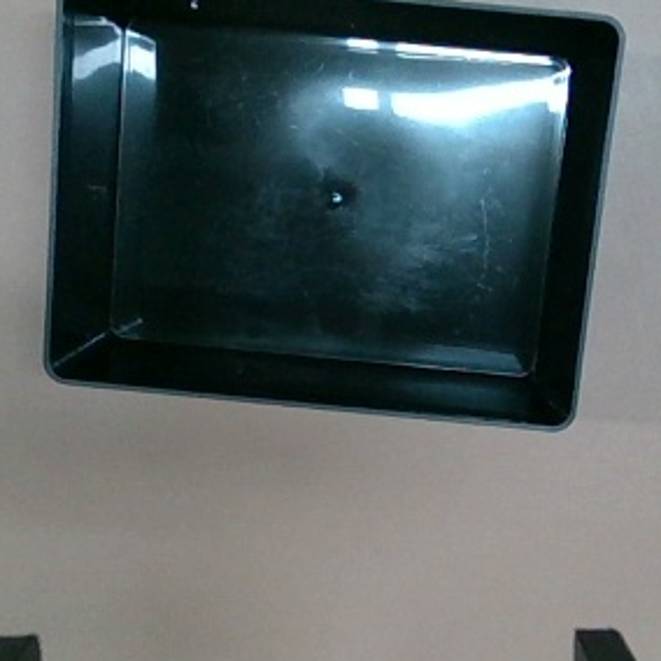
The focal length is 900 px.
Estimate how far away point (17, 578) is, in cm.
67.7
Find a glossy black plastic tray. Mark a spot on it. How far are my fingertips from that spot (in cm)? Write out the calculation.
Where the fingertips would meet: pixel (309, 645), depth ≈ 16.4 cm
Glossy black plastic tray: pixel (329, 196), depth ≈ 62.2 cm
Forward = object depth - fingertip depth = 62.2 - 16.4 = 45.8 cm
Right of the fingertips ≈ -1.7 cm
Down from the fingertips ≈ -14.3 cm
Distance = sqrt(forward^2 + right^2 + down^2) = sqrt(45.8^2 + (-1.7)^2 + (-14.3)^2) = 48.0 cm
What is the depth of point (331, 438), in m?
0.650
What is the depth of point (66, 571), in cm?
67.5
